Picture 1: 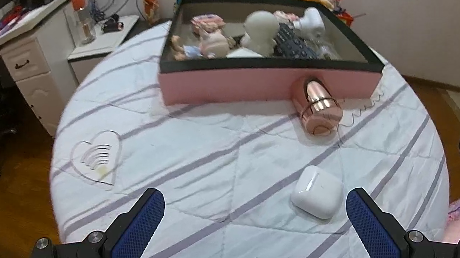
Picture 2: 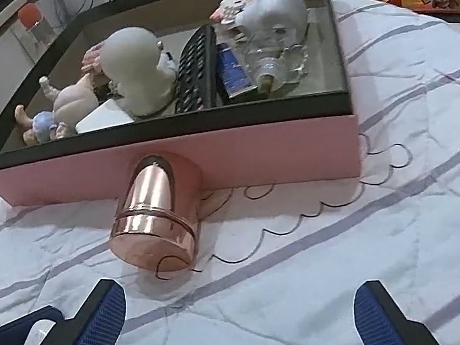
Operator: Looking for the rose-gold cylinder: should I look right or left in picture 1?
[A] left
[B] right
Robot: B
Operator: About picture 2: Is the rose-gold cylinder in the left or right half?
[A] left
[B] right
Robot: A
